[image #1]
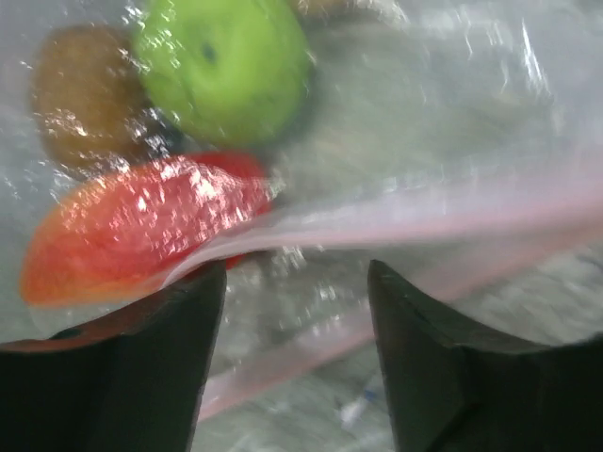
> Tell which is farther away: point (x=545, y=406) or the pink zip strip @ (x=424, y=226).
The pink zip strip @ (x=424, y=226).
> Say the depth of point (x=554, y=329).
~0.170 m.
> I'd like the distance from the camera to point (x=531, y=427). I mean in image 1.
~0.048 m.
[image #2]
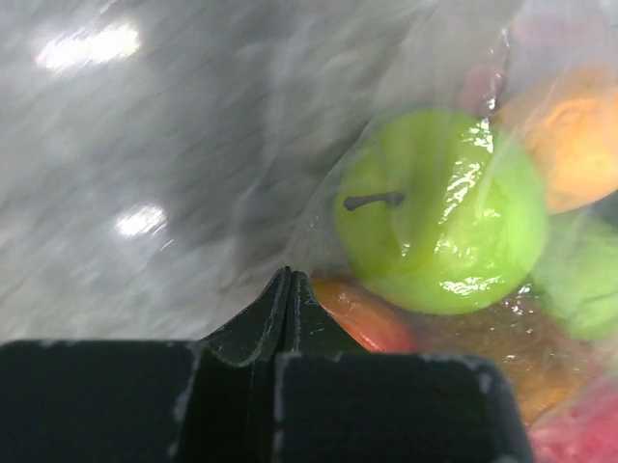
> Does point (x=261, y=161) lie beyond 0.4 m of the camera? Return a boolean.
False
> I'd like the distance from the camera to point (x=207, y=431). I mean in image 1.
~0.191 m.
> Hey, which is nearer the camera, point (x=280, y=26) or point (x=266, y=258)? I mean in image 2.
Point (x=280, y=26).
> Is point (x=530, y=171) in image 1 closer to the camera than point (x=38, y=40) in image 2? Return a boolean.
False
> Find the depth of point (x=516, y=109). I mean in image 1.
~0.170 m.
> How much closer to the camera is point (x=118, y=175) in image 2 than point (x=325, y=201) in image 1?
0.031 m.
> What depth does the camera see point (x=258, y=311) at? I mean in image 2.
~0.100 m.
